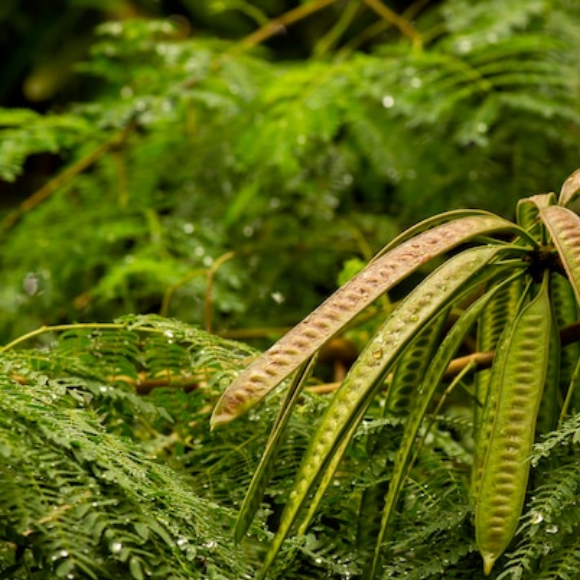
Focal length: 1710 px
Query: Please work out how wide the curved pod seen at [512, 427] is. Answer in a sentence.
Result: A grasp on the curved pod seen at [512, 427] requires a jaw opening of about 2.0 cm.
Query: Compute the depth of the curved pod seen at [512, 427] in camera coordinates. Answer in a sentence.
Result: The curved pod seen at [512, 427] is at a depth of 70.4 cm.
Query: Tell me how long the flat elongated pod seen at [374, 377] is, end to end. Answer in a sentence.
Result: Taking its longest dimension, the flat elongated pod seen at [374, 377] measures about 15.7 cm.
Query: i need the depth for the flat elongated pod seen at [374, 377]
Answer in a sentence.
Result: Along the camera's viewing axis, the flat elongated pod seen at [374, 377] is 68.7 cm out.
